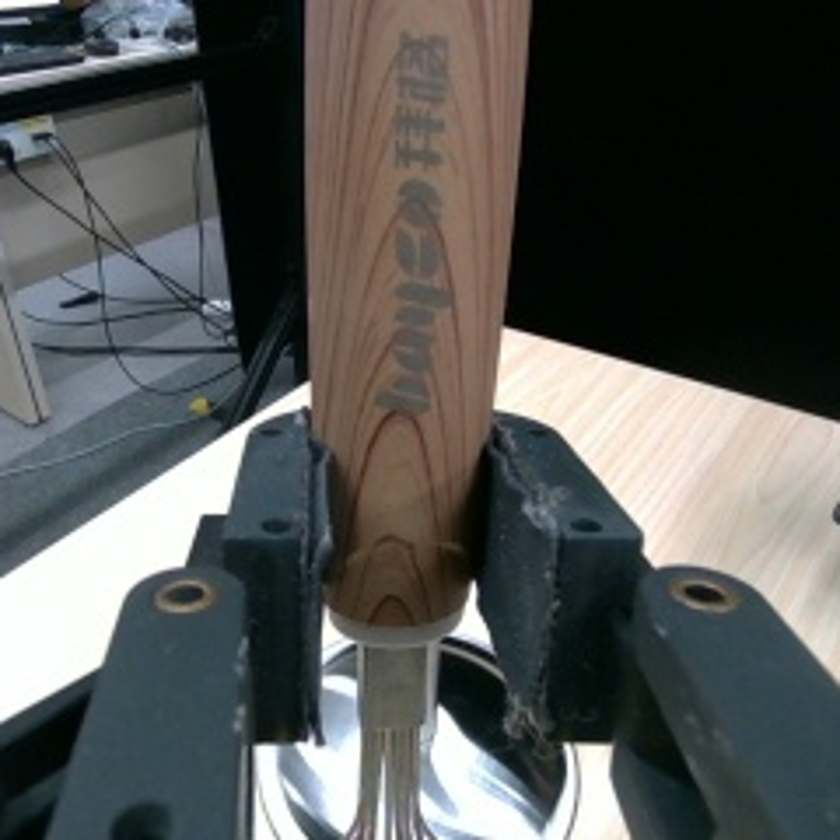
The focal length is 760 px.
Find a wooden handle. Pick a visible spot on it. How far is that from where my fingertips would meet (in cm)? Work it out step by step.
Where the fingertips would meet: pixel (404, 464), depth ≈ 11.2 cm
Wooden handle: pixel (414, 61), depth ≈ 8.0 cm
Forward = object depth - fingertip depth = 8.0 - 11.2 = -3.2 cm
Right of the fingertips ≈ -0.2 cm
Down from the fingertips ≈ -4.5 cm
Total distance = √(forward² + right² + down²) = √((-3.2)² + (-0.2)² + (-4.5)²) = 5.5 cm
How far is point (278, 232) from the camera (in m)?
1.45
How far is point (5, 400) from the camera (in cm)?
155.3
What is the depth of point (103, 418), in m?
1.55
